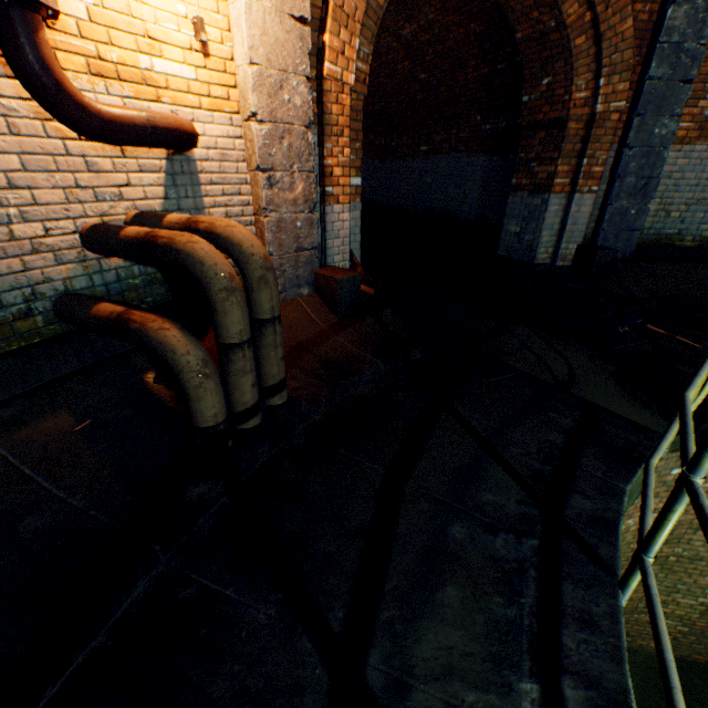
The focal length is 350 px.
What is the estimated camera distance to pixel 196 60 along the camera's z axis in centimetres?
272

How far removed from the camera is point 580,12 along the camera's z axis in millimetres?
4496

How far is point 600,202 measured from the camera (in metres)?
5.63

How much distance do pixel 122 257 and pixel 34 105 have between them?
0.92 meters

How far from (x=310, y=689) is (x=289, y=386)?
1.93m

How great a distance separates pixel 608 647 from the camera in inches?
56.9

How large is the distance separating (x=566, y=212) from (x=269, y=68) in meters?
4.86

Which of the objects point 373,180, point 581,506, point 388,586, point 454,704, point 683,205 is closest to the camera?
point 454,704

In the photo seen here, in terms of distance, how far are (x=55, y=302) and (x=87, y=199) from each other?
0.73 m

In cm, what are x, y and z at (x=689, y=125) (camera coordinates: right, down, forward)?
(489, -333, 516)

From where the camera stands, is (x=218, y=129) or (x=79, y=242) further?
(x=218, y=129)

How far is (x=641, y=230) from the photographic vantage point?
19.1 ft

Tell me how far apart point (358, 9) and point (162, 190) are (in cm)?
261

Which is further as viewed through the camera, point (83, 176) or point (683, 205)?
point (683, 205)

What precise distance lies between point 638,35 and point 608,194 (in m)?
1.92

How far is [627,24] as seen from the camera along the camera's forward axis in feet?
14.8

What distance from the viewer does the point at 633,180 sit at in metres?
5.32

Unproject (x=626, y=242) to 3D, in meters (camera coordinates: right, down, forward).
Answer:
(4.42, -1.80, 5.73)

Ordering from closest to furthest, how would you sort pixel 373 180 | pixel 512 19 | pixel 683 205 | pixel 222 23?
pixel 222 23 < pixel 512 19 < pixel 683 205 < pixel 373 180

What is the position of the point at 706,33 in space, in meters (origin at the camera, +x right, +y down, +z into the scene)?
(4.53, -4.12, 4.55)

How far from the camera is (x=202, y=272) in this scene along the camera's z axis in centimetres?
201

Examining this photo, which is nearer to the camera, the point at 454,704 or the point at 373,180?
the point at 454,704

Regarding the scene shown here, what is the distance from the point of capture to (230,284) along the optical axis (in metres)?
2.05
